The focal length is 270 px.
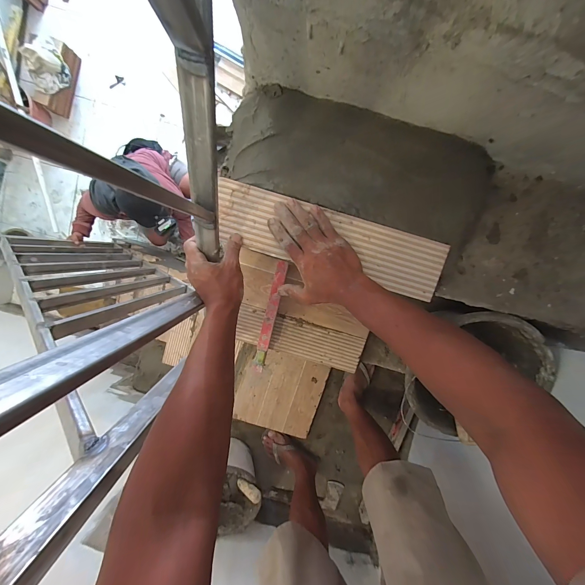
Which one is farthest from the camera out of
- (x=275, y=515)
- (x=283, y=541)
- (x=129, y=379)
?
(x=129, y=379)

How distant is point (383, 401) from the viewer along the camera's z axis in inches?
42.44

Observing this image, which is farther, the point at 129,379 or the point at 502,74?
the point at 129,379

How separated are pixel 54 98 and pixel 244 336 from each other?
2.41 m

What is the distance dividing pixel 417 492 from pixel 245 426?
2.366 feet

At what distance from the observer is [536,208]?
47.5 centimetres

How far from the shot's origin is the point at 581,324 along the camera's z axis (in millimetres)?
510

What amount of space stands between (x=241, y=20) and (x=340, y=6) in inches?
5.01

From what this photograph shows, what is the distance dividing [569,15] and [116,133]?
2.58 metres

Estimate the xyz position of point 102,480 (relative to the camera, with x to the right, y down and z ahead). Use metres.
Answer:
(-0.175, 0.173, 0.247)

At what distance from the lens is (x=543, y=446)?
216 millimetres

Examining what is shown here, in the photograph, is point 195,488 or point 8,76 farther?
point 8,76

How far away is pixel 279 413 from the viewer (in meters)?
1.03

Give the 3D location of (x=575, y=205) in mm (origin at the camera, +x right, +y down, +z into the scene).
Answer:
(499, -153, 472)

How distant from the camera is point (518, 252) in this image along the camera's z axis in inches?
19.06

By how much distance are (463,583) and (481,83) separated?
72.6 centimetres

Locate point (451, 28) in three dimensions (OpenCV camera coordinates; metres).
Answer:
(0.147, -0.244, 0.247)

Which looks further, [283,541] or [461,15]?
[283,541]

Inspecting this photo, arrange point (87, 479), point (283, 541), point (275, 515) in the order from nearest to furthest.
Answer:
1. point (87, 479)
2. point (283, 541)
3. point (275, 515)

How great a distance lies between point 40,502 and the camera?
0.21 metres

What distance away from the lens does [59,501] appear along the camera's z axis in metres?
0.22

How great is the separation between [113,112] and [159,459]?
2.63 meters

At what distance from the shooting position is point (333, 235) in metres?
0.43
